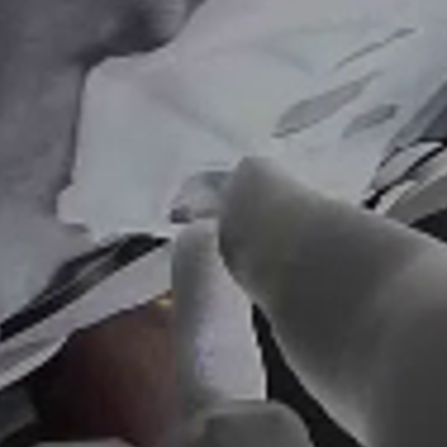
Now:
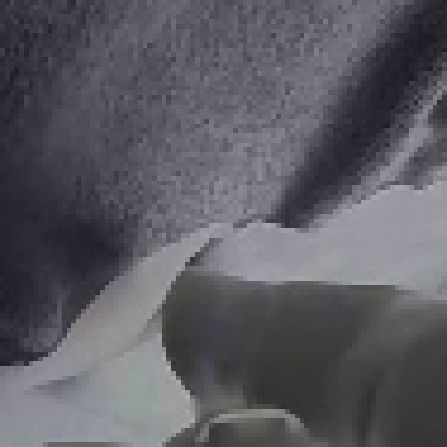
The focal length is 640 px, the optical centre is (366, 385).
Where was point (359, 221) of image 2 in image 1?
out of view
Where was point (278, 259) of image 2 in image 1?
out of view
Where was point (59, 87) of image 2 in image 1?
out of view
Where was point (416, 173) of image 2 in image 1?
out of view
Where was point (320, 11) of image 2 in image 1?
out of view
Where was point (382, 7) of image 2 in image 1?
out of view
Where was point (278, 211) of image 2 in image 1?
out of view
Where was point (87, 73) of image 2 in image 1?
out of view
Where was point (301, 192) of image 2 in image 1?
out of view
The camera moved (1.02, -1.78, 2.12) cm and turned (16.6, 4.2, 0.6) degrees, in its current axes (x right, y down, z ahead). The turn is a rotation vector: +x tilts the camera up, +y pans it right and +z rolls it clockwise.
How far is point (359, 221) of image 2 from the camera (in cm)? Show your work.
Same point in image 1: out of view, so can't triangulate
Estimated depth ≈ 18.6 cm
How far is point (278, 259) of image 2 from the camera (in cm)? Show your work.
Same point in image 1: out of view, so can't triangulate
Estimated depth ≈ 17.2 cm
